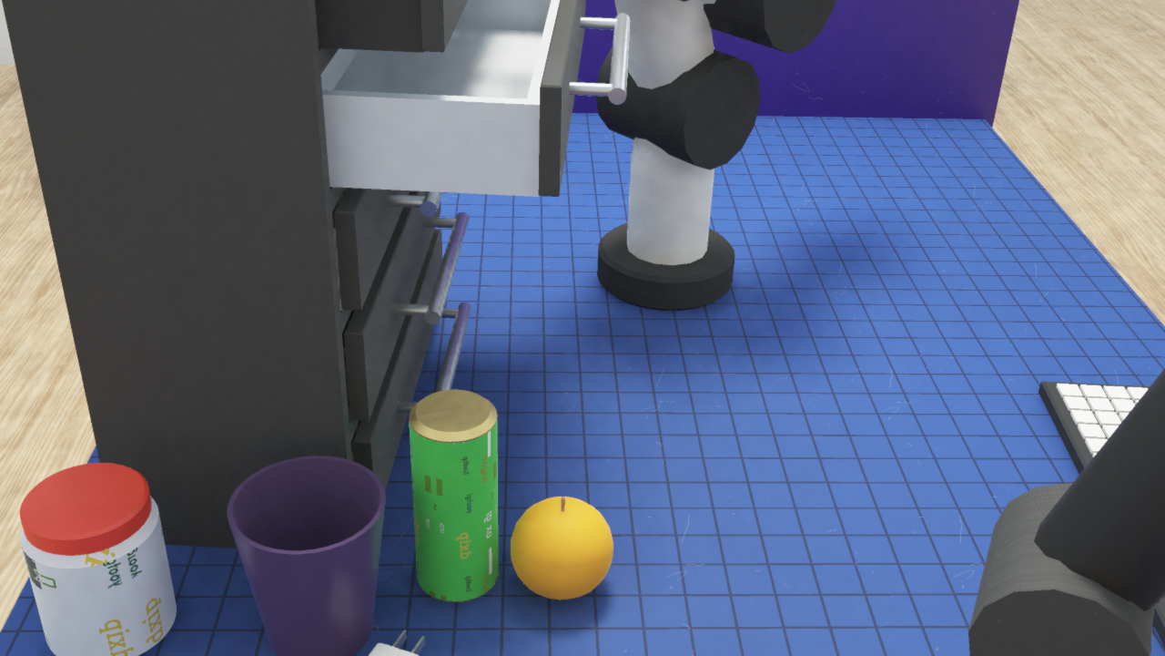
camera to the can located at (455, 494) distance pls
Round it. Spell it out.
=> Seventy-four centimetres
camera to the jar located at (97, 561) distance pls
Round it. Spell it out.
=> Sixty-nine centimetres
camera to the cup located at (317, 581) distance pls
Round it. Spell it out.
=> Sixty-nine centimetres
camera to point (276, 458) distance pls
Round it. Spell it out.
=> Seventy-nine centimetres
